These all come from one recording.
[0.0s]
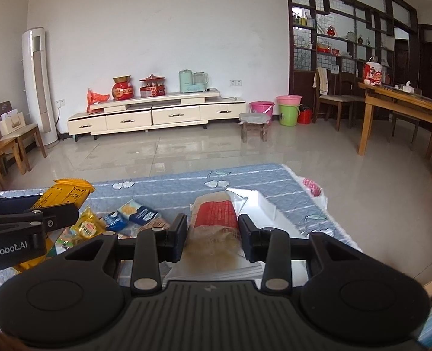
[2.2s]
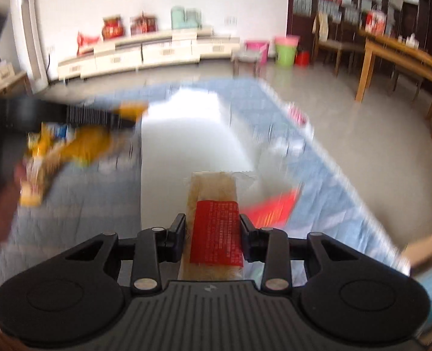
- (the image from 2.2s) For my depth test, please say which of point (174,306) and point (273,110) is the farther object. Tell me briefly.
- Farther: point (273,110)
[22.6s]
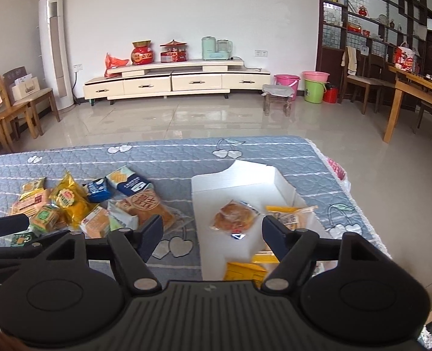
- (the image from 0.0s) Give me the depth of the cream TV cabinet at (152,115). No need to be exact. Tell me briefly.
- The depth is 2.5 metres.
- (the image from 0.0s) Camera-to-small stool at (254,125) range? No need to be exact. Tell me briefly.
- About 2.2 metres.
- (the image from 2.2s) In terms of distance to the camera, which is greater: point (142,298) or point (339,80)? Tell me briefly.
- Point (339,80) is further away.
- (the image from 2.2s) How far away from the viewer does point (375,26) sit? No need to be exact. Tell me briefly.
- Looks like 1.3 metres.
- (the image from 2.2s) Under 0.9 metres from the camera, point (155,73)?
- No.
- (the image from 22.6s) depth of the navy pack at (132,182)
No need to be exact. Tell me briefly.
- 0.4 metres or so.
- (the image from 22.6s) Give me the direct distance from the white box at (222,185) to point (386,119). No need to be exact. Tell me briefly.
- I'd say 2.9 metres.
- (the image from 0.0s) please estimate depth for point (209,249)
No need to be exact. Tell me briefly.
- 0.1 metres.
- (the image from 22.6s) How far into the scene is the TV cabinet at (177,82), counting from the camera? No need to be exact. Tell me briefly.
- Depth: 2.4 metres.
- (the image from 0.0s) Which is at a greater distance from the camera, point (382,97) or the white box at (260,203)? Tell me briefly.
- Point (382,97), I'd say.
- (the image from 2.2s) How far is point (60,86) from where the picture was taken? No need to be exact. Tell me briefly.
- 2.2 metres from the camera.
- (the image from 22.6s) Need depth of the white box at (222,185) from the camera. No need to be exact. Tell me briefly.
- Its depth is about 0.4 metres.
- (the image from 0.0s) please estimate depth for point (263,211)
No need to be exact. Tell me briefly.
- It's about 0.5 metres away.
